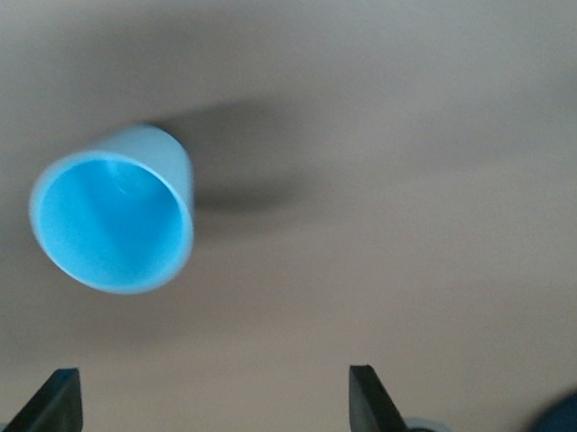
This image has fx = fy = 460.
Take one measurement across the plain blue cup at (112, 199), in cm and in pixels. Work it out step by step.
True size ≈ 7.9 cm
Edges: (88, 147), (154, 288)
Size in the image = sqrt((154 - 88)^2 + (288 - 147)^2) = 156 px
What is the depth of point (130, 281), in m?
0.24
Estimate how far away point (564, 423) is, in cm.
36.2
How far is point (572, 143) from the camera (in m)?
0.28
